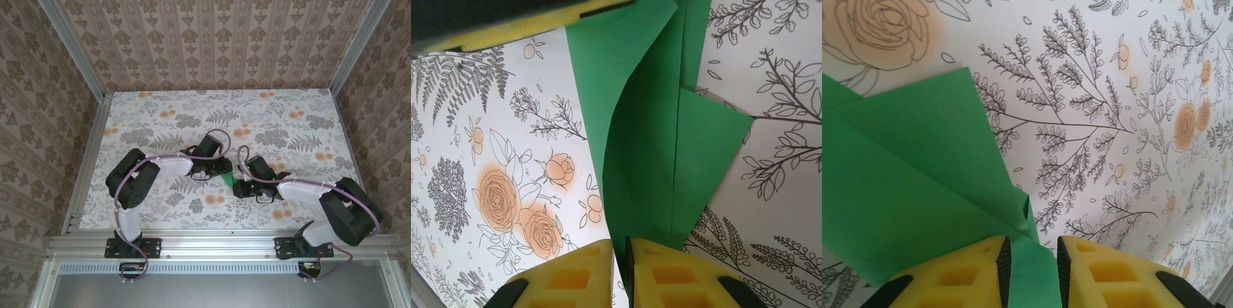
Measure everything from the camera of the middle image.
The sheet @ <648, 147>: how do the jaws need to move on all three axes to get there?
1.1 cm to the right, 3.3 cm up, 2.0 cm forward
